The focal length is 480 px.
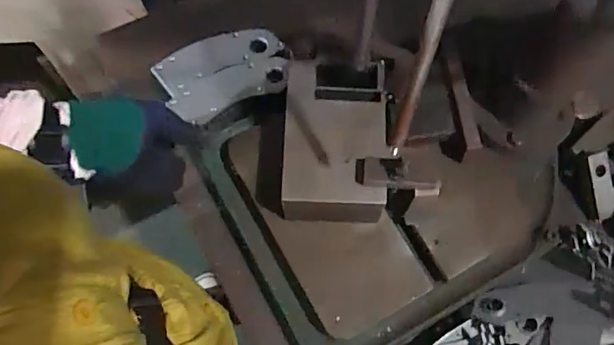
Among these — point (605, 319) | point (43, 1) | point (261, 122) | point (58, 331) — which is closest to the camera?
point (58, 331)

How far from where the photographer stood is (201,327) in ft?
1.376

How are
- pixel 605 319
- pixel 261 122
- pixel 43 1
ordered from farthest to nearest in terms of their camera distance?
pixel 43 1, pixel 261 122, pixel 605 319

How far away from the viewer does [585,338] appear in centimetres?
51.7

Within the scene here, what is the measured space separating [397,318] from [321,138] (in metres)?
0.241

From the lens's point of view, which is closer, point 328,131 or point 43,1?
point 328,131

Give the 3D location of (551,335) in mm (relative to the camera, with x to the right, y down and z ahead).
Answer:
(292, 194, 534)

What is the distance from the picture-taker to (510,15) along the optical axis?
2.449ft

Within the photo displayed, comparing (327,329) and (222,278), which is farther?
(222,278)

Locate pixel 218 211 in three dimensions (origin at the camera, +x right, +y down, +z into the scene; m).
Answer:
(-0.119, 0.053, 0.657)

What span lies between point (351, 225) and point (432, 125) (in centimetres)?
16.3

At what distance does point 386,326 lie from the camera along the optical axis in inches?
22.47

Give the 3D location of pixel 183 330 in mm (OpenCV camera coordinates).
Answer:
(-102, 132, 397)

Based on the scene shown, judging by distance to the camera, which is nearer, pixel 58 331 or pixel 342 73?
pixel 58 331

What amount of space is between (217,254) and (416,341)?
11.53 inches

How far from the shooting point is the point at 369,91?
572 mm

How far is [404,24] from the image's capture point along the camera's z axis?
2.889ft

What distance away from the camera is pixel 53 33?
3.683 feet

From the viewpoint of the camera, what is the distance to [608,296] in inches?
21.24

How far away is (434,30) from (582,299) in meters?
0.420

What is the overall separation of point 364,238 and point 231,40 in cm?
34.8

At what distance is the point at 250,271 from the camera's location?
0.641 metres
